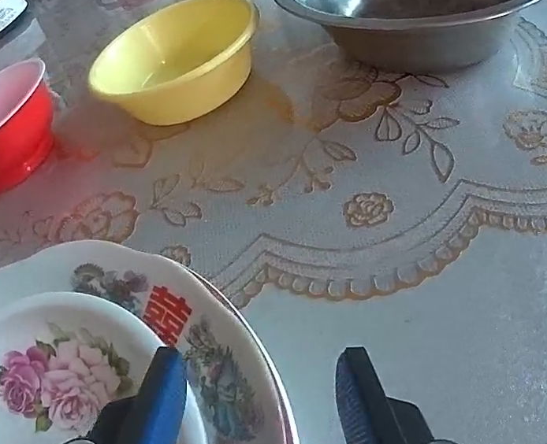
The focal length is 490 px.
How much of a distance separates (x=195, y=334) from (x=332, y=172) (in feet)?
0.37

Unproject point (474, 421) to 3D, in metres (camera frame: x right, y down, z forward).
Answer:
(0.067, 0.066, 0.142)

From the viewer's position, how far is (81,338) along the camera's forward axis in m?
0.17

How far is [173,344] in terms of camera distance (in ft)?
0.51

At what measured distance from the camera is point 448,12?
28.3 cm

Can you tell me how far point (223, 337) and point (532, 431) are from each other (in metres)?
0.11

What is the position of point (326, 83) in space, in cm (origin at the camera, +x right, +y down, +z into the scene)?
(3.2, -8.2, 27.8)

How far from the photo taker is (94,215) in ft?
0.86

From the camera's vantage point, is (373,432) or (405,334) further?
(405,334)

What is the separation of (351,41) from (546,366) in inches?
7.41

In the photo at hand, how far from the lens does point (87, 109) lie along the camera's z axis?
1.138 feet

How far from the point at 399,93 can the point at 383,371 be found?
156 millimetres

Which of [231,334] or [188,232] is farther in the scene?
[188,232]

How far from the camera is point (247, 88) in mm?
298

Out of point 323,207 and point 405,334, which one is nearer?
point 405,334

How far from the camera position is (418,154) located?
22.3cm

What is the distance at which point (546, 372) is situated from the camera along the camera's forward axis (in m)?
0.14

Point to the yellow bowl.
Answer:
[176,68]
